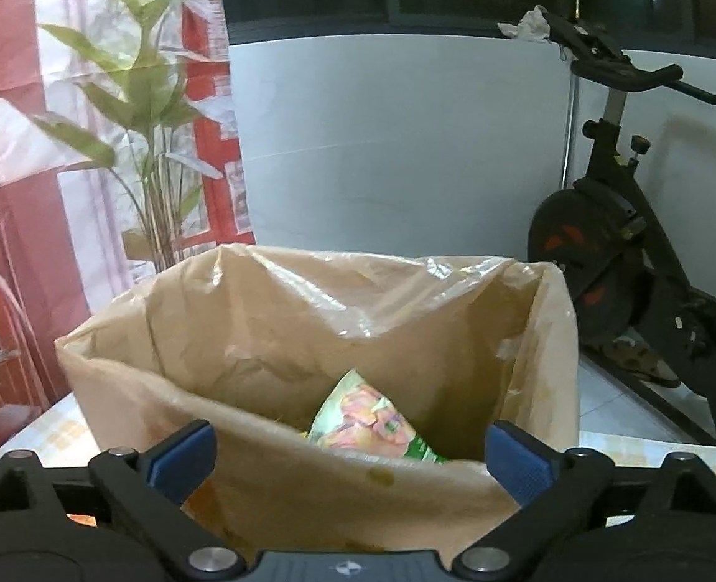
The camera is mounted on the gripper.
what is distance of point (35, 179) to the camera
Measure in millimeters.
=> Approx. 508 mm
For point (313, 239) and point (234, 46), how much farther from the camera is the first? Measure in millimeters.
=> Approx. 248 mm
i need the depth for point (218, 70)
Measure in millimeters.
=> Approx. 760 mm
